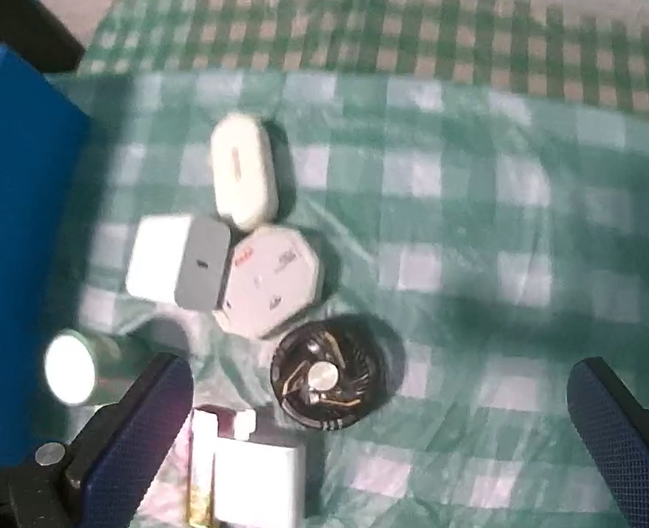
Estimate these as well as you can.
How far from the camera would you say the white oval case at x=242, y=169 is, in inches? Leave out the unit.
10.2
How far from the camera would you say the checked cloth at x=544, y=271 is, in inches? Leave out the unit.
9.5
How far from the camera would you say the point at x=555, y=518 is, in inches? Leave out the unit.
8.3
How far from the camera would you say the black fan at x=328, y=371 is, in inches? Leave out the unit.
8.9
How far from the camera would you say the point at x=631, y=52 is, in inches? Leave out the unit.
22.3
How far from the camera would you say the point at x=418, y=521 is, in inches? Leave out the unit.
9.0
